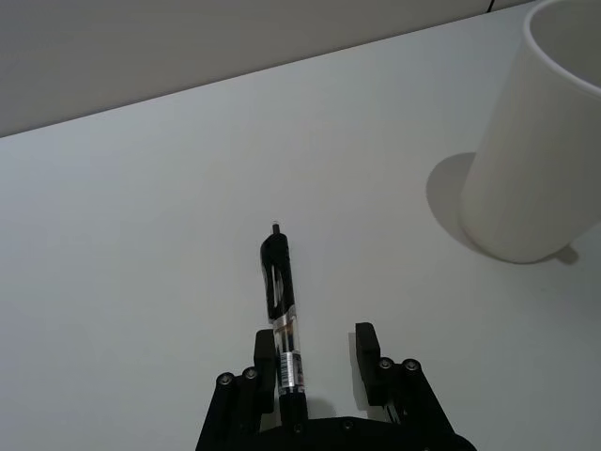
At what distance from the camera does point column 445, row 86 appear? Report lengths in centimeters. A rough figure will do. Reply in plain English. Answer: Measured from the camera, point column 445, row 86 is 33 cm away.
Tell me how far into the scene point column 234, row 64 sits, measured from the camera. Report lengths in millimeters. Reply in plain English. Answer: Along the camera's viewing axis, point column 234, row 64 is 313 mm out.
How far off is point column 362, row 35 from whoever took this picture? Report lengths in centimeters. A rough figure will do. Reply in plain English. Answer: Point column 362, row 35 sits 35 cm from the camera.
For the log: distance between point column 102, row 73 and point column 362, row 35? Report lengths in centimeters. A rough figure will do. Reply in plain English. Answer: Straight-line distance, point column 102, row 73 to point column 362, row 35: 23 cm.
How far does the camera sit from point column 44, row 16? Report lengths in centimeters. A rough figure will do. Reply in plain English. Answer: The depth of point column 44, row 16 is 23 cm.
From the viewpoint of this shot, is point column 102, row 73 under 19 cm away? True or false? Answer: False.
